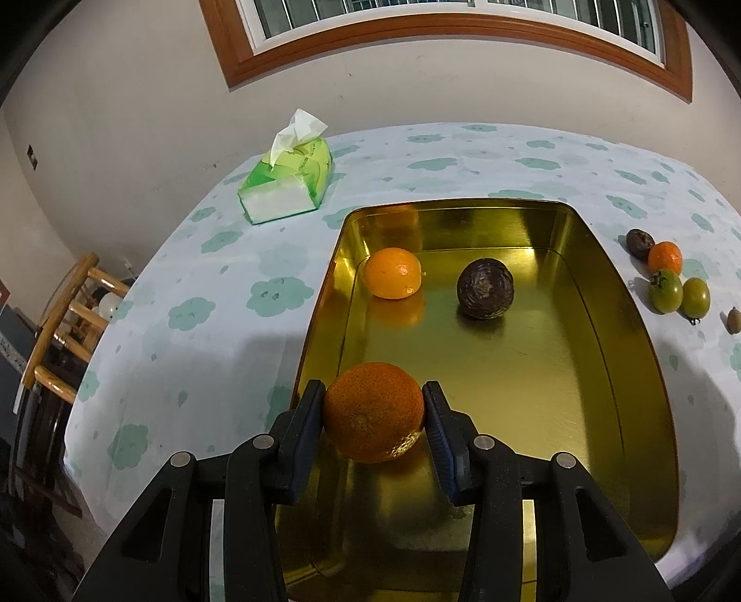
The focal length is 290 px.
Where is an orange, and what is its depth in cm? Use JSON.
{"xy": [373, 412], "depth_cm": 9.8}
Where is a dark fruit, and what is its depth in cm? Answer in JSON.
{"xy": [485, 288], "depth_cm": 16.7}
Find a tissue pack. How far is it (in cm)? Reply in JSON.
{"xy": [290, 183], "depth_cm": 29.0}
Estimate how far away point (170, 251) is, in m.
0.357
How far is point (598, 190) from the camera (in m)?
0.258
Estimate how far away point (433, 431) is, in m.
0.094
